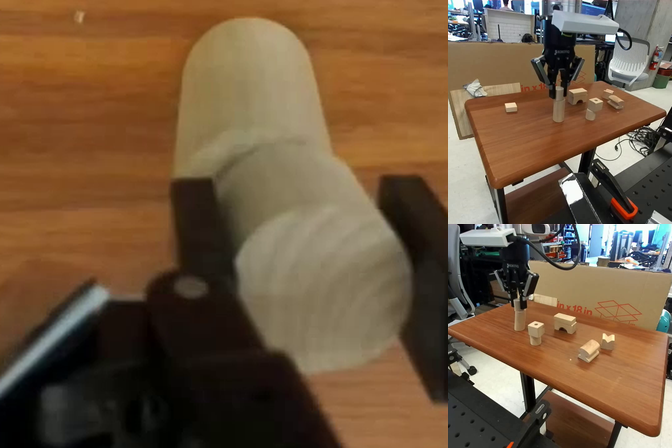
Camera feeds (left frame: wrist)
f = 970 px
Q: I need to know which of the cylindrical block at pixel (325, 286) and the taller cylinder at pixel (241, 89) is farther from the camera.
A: taller cylinder
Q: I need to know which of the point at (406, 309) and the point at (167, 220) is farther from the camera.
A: point at (167, 220)
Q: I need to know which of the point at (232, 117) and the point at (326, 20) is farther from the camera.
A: point at (326, 20)
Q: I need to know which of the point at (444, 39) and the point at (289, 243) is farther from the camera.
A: point at (444, 39)
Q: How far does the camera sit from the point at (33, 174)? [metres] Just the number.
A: 0.244
